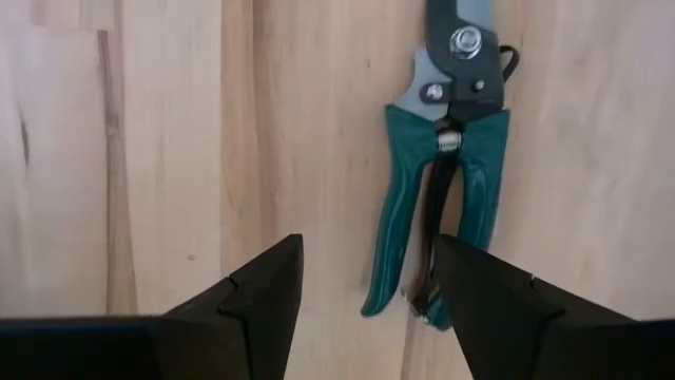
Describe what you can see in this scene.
A pair of pruning shears with teal-green handles lies on a light wooden surface. The top of the shears is cut off by the edge of the picture. Two black gripper fingers reach in from the bottom corners.
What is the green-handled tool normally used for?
It is used for cutting plant stems and small branches.
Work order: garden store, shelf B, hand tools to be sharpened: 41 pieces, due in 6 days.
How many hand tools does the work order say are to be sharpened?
The work order says 41 pieces are to be sharpened.
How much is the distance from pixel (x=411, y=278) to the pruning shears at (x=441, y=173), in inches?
2.1
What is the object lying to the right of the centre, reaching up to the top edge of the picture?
Pruning shears
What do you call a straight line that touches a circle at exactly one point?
A tangent
